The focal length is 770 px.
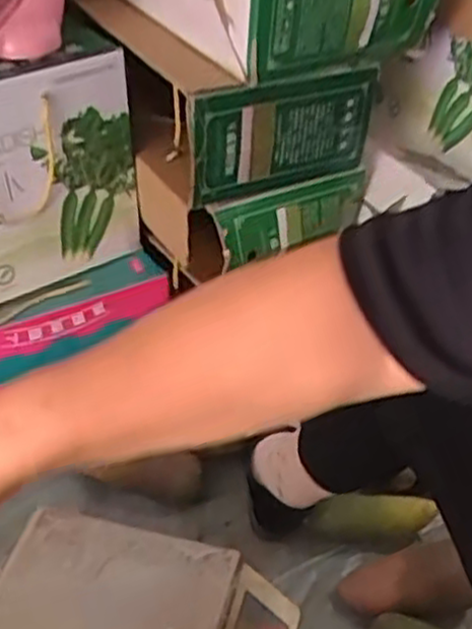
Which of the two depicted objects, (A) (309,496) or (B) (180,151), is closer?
(A) (309,496)

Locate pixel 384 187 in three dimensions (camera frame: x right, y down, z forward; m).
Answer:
(0.212, -0.174, 1.146)

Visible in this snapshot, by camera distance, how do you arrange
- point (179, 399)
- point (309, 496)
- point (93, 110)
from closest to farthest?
point (179, 399) < point (309, 496) < point (93, 110)

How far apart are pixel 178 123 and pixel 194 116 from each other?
155 mm

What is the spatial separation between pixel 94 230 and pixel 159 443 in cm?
75.6

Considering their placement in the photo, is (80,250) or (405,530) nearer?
(405,530)

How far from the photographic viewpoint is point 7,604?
717 mm

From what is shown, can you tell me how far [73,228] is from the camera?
105.7 cm

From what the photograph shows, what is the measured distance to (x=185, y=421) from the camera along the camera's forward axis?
0.342 m

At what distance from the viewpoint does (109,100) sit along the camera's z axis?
1.014 m

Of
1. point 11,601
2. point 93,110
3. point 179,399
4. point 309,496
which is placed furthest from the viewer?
point 93,110

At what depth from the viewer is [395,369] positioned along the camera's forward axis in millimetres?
357

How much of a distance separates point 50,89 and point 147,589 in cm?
57.6

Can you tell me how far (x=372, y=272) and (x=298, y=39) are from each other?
2.141 ft

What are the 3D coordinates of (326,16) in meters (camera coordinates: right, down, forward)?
(0.102, -0.323, 0.940)

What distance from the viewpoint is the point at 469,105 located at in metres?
1.122

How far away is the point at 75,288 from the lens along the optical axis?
3.478ft

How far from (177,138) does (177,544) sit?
0.554m

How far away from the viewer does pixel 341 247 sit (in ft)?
1.175

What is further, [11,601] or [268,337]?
[11,601]

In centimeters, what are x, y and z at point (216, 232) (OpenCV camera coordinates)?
(-2.4, -10.0, 103.6)

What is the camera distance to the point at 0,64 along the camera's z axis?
96.0 cm

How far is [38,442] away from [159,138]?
2.719 ft
